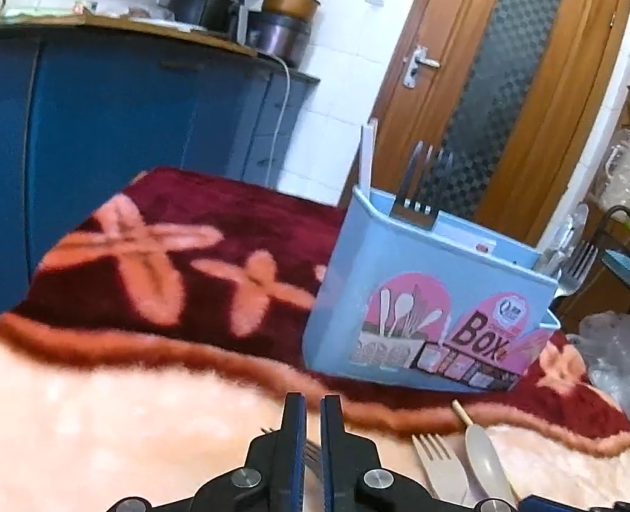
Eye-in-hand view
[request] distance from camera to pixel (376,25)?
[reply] 133.0 cm
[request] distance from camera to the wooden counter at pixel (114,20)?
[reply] 45.0 cm
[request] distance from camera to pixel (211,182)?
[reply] 45.9 cm
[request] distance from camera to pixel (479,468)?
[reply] 17.2 cm
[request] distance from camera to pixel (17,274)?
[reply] 51.7 cm
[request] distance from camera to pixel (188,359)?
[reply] 19.1 cm
